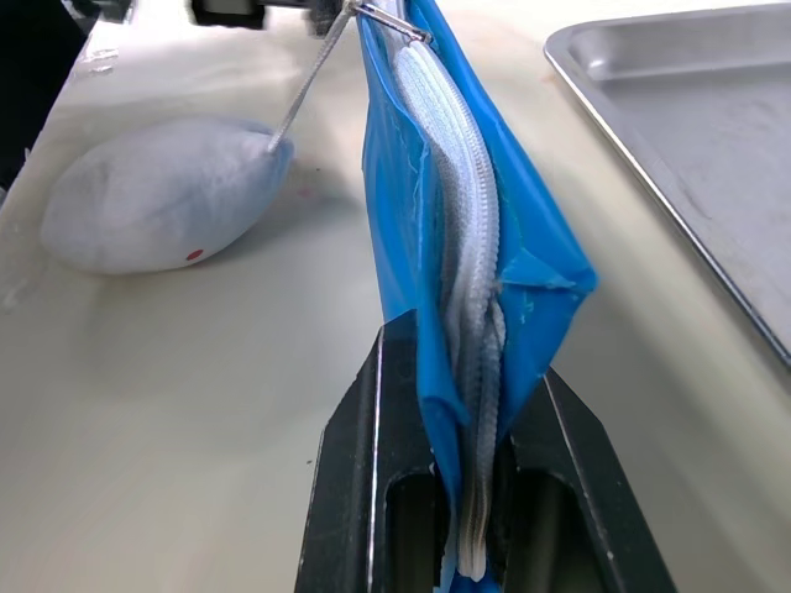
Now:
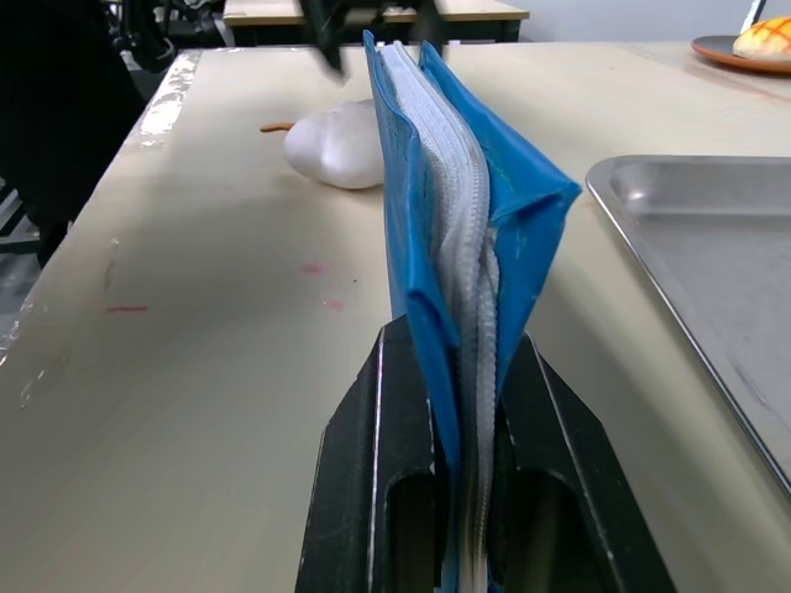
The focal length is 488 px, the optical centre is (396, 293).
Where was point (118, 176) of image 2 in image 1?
[69, 103]
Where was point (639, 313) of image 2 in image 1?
[600, 169]
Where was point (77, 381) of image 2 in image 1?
[61, 285]
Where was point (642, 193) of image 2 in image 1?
[602, 59]
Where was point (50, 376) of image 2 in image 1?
[34, 284]
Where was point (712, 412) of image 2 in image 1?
[668, 244]
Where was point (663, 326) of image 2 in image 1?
[623, 178]
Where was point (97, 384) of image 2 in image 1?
[81, 286]
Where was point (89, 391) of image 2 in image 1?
[75, 292]
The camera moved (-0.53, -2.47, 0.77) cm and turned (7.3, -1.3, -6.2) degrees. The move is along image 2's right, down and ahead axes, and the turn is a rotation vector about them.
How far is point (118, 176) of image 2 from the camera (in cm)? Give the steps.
Match in image 1: (69, 103)
Lens distortion: small
With the camera's turn undone = (69, 103) rotated by (-7.3, 1.3, 6.2) degrees = (116, 142)
Disparity in y = 142 - 176 = -34 px
Pixels from centre = 142 - 293 = -151 px
Depth = (focal length * move down - pixels from centre * move ahead) / disparity = (488 * (-2.47) - (-151) * 0.77) / (-34) = (-1205.36 - (-116.27)) / (-34) = -1089.09 / (-34) = 32.0 cm
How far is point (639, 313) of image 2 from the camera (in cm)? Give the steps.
Match in image 1: (600, 169)
Lens distortion: small
With the camera's turn undone = (600, 169) rotated by (-7.3, 1.3, 6.2) degrees = (617, 255)
Disparity in y = 255 - 313 = -58 px
Pixels from centre = 255 - 293 = -38 px
Depth = (focal length * move down - pixels from centre * move ahead) / disparity = (488 * (-2.47) - (-38) * 0.77) / (-58) = (-1205.36 - (-29.26)) / (-58) = -1176.1 / (-58) = 20.3 cm
